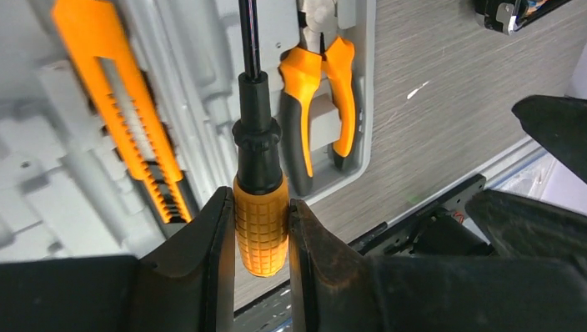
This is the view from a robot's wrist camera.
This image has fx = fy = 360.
does the camera sit more than 20 centimetres from the spot at pixel (465, 13)
Yes.
Determine whether the spot at pixel (511, 252) or the spot at pixel (468, 254) is closer to the camera. Tell me briefly.
The spot at pixel (511, 252) is nearer the lens.
Estimate how far the spot at pixel (278, 175) lies from the spot at pixel (465, 13) in the physical scene. In centimetres, please. Tell me briefly.
Somewhere around 25.5 centimetres.
